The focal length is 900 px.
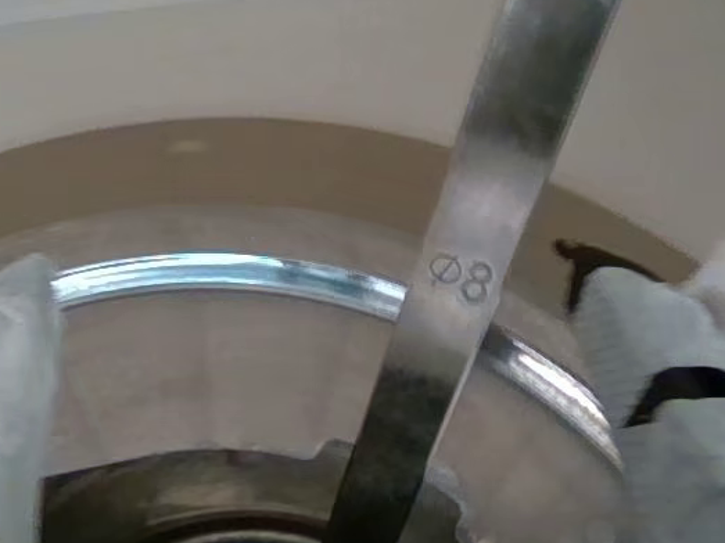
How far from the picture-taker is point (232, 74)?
239mm

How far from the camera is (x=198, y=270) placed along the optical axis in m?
0.201

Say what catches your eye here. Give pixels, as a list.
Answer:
- metal strip (510, 162)

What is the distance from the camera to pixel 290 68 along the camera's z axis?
0.241m

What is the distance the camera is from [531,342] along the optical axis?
198 mm

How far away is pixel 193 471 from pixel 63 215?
2.69 inches

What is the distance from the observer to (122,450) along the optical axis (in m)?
0.184

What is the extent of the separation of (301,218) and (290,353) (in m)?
0.033

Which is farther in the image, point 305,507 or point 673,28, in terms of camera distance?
point 673,28

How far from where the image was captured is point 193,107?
0.232m

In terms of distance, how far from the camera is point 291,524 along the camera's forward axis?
18.1 cm

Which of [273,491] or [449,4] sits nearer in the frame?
[273,491]

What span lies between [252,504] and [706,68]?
0.168 meters

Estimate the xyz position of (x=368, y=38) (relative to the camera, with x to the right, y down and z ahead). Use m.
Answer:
(0.001, -0.063, 0.249)

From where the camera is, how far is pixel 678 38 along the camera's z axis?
25.7cm

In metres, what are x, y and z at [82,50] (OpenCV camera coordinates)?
(-0.077, -0.060, 0.238)

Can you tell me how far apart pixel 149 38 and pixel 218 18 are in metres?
0.020
